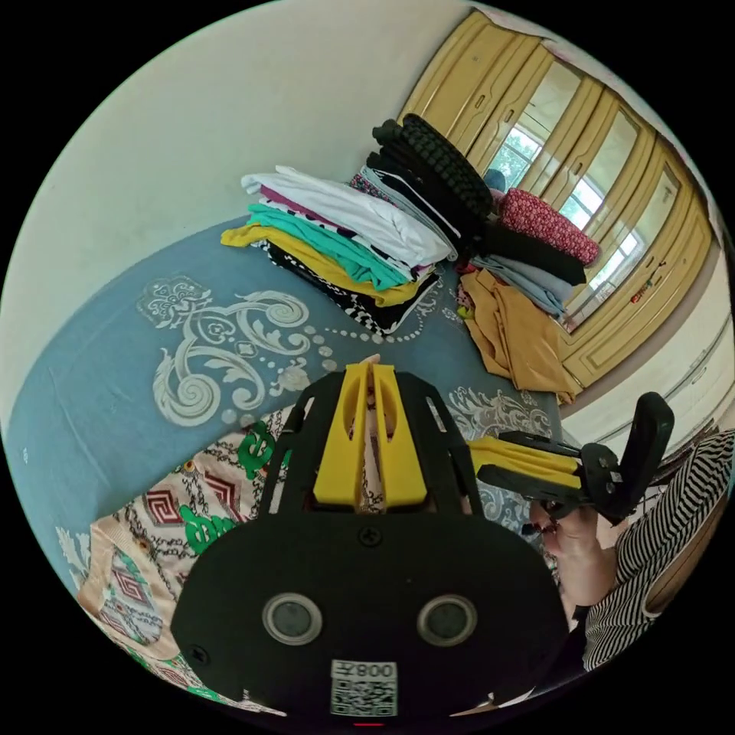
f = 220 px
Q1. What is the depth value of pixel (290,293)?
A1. 373 millimeters

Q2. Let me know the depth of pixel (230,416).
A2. 226 millimeters

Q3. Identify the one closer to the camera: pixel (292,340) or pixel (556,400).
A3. Pixel (292,340)

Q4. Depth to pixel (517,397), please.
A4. 453 millimeters

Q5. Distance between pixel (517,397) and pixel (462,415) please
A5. 221 millimeters

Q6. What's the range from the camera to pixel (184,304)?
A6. 273 millimeters

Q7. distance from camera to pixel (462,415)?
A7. 357 millimeters

